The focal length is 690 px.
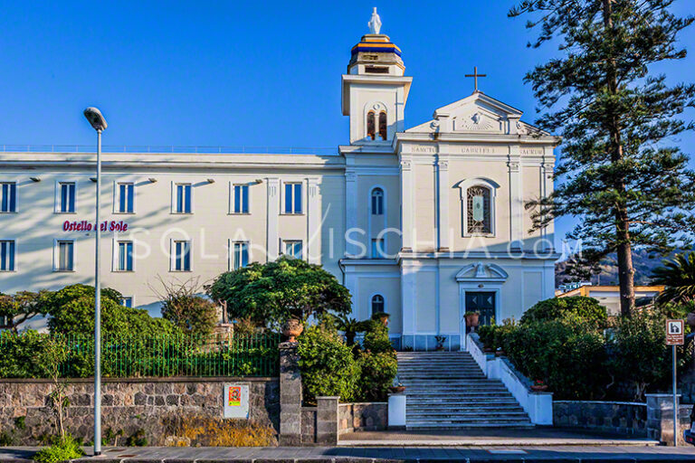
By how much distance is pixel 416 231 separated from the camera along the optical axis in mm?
30234

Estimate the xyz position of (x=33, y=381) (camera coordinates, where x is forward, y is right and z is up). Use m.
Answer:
(15.41, -7.01, -3.35)

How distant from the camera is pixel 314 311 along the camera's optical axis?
1057 inches

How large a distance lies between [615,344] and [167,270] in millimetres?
20743

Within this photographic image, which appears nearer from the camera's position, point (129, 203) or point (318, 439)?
point (318, 439)

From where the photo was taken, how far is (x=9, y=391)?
15406 millimetres

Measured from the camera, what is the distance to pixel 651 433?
15.5 meters

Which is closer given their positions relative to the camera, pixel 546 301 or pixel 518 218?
pixel 546 301

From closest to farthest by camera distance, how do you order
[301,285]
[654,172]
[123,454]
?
[123,454] → [654,172] → [301,285]

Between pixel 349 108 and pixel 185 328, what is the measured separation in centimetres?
1733

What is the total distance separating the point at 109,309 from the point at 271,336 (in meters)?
4.97

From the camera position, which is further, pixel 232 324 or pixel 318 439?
pixel 232 324

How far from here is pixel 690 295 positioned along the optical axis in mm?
21453

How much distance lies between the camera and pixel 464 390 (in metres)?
20.5

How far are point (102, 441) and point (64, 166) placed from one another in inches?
792

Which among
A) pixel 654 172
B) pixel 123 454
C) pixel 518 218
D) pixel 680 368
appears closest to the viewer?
pixel 123 454

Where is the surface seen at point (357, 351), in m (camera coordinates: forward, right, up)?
(19.52, 0.29, -3.39)

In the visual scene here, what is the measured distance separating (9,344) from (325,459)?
7856mm

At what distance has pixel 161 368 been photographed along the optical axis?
15.9 meters

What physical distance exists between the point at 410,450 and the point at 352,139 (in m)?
21.3

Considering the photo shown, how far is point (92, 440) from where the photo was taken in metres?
15.2

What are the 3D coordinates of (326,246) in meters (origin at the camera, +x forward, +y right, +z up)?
(32.28, -1.00, -0.70)

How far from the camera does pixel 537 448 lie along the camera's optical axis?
1471cm
